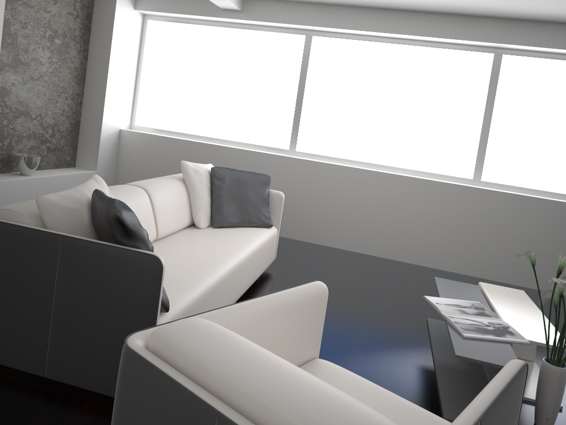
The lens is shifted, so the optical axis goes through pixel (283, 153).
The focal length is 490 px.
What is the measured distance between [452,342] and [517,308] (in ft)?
2.96

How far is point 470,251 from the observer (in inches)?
188

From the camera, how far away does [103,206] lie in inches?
82.7

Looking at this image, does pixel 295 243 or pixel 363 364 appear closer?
pixel 363 364

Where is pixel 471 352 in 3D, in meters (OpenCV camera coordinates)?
(0.87, 0.91, 2.25)

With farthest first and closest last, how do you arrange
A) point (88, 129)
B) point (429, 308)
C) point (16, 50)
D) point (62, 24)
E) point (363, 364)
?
point (88, 129) > point (62, 24) > point (16, 50) > point (429, 308) > point (363, 364)

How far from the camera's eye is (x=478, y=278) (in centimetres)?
473

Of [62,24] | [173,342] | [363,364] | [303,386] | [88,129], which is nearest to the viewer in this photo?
[303,386]

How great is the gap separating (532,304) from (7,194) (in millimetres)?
4212

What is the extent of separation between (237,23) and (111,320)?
4202mm

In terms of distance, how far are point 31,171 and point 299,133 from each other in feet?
8.97

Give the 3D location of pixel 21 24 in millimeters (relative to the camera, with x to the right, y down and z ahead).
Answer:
(-2402, -1194, 4477)

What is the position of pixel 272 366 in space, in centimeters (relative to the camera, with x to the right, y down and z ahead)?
(-2, 47, 108)

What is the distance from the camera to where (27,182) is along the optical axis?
447 cm

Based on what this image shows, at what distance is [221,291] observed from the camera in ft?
8.81

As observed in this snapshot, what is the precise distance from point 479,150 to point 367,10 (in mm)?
1810

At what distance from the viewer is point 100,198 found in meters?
2.20

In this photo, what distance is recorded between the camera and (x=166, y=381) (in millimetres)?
1066

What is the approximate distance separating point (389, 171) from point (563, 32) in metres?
2.07

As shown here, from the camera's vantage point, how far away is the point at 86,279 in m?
1.96

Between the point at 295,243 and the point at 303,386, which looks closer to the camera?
the point at 303,386

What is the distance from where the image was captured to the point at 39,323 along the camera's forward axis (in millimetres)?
2011

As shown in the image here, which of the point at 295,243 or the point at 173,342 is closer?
the point at 173,342
